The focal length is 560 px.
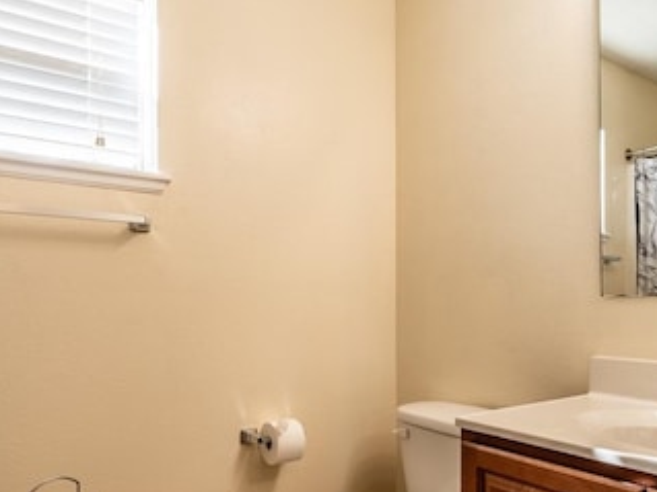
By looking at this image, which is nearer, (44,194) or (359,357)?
(44,194)

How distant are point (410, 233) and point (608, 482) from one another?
1.33 m

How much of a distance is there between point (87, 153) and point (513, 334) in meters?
1.41

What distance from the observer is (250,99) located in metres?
1.92

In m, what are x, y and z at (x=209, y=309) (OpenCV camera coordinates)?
(-0.38, 0.21, 1.76)

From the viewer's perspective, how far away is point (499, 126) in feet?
6.17

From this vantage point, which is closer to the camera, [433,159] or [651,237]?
[651,237]

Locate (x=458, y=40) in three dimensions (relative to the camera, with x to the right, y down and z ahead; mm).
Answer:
(457, -714, 2055)

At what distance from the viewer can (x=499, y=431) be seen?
115cm

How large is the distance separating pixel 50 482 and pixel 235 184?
1.04 metres

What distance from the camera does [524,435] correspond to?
110 centimetres

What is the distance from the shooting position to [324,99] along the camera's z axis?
2.11 metres

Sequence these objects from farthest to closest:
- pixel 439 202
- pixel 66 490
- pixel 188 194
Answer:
pixel 439 202, pixel 188 194, pixel 66 490

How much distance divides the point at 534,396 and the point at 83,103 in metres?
1.61

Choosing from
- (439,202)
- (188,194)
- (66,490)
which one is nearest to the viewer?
(66,490)

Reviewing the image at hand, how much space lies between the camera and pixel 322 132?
6.86 ft

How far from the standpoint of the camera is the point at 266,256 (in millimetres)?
1909

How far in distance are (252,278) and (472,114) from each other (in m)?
0.94

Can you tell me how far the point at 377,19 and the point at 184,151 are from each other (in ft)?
3.36

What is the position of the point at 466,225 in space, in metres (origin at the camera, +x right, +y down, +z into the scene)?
(0.48, -0.06, 1.95)

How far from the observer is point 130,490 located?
1.57 m

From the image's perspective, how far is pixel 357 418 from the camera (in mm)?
2073

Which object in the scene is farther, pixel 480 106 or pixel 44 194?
pixel 480 106
